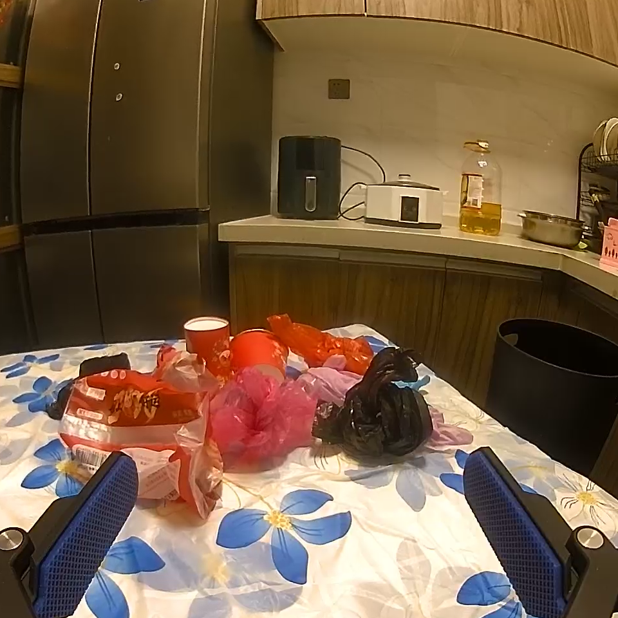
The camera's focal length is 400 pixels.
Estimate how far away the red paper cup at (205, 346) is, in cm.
46.8
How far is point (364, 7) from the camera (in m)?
0.923
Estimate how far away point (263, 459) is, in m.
0.350
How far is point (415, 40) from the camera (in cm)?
109.2
